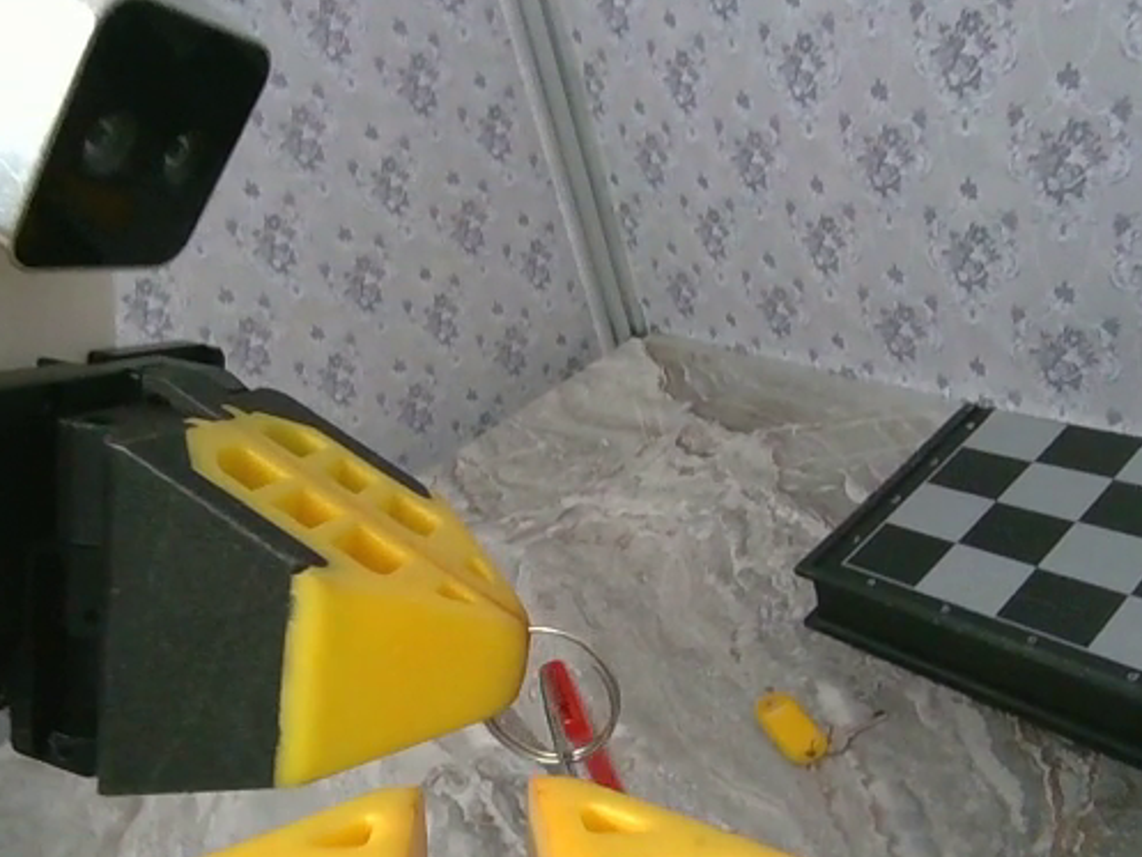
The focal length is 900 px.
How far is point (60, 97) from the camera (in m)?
0.111
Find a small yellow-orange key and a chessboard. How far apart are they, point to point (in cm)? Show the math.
Small yellow-orange key: pixel (782, 720), depth ≈ 45.6 cm
Chessboard: pixel (1023, 564), depth ≈ 44.1 cm
Difference across the image ≈ 14.0 cm
Depth difference = 45.6 − 44.1 = 1.5 cm
Total distance = √(difference across the image² + depth difference²) = √(14.0² + 1.5²) = 14.1 cm
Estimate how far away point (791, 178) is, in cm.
67.7
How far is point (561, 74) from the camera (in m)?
0.807
